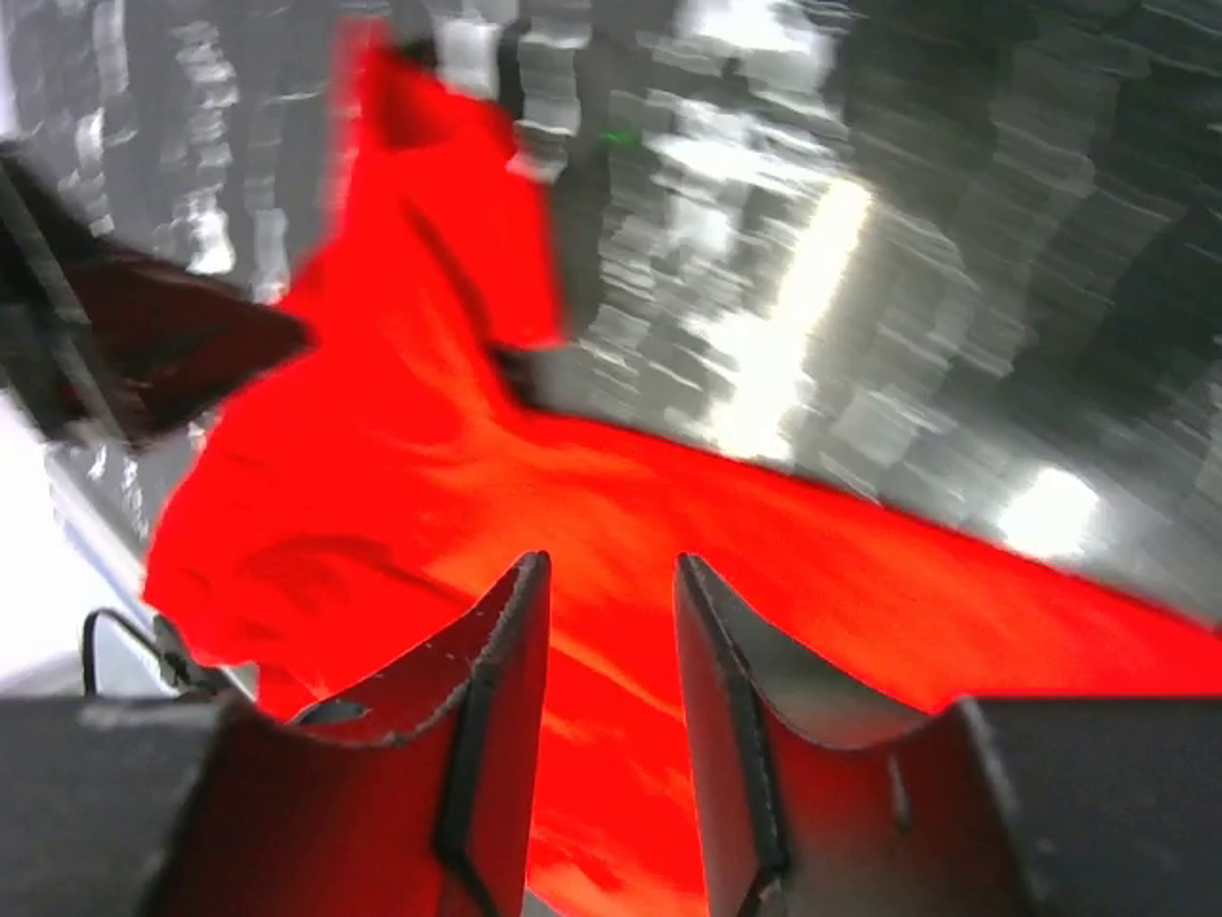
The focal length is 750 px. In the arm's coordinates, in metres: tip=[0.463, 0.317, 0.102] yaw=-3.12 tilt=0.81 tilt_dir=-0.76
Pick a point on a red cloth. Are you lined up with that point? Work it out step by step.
Red cloth: pixel (363, 491)
Spot straight below the gripper: (796, 450)
Offset right in the image: about -0.206 m
Offset up in the image: about -0.057 m
Image right, in the arm's axes = (cos(yaw), sin(yaw)) = (cos(-3.12), sin(-3.12)) = (-1.000, -0.022)
Image up, in the arm's axes = (-sin(yaw), cos(yaw)) = (0.022, -1.000)
Move = offset right * image right + offset up * image up = -0.206 * (-1.000, -0.022) + (-0.057) * (0.022, -1.000) = (0.205, 0.062) m
New position = tip + move = (0.463, 0.317) + (0.205, 0.062) = (0.668, 0.379) m
Distance to move = sqrt(0.205^2 + 0.062^2) = 0.214 m
Lined up (within 0.02 m)? 0.214 >= 0.02, so no
